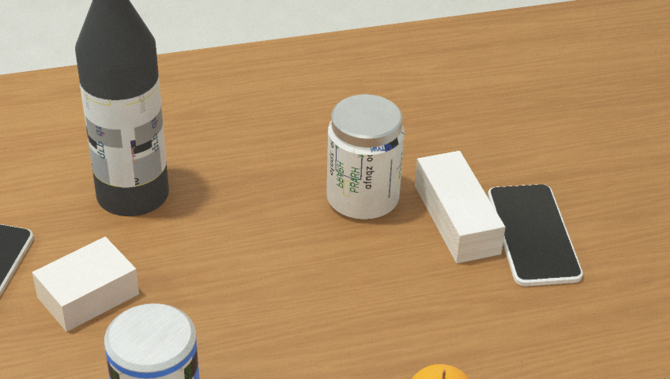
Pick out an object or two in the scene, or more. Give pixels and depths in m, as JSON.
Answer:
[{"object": "block", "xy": [85, 283], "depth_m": 1.130}]

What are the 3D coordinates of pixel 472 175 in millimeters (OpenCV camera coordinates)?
(141, -14, 1251)

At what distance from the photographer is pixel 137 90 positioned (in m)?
1.152

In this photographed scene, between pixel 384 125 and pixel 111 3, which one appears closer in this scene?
pixel 111 3

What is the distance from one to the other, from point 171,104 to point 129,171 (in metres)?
0.199

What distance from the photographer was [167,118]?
1373 mm

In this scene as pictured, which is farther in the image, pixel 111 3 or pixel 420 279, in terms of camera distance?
pixel 420 279

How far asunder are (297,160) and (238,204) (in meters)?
0.095

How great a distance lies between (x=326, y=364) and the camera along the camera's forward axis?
110.9 cm

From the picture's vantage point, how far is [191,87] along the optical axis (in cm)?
141.8

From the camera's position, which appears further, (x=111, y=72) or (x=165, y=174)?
(x=165, y=174)

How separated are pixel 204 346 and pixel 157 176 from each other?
204mm

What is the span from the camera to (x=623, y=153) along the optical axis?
1.345 meters

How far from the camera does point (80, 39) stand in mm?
1139

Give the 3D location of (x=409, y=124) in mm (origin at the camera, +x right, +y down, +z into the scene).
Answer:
(84, -74, 1376)

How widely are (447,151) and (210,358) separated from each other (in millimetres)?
383

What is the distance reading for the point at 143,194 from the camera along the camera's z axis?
1237 millimetres

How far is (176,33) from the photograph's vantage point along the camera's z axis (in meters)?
2.605
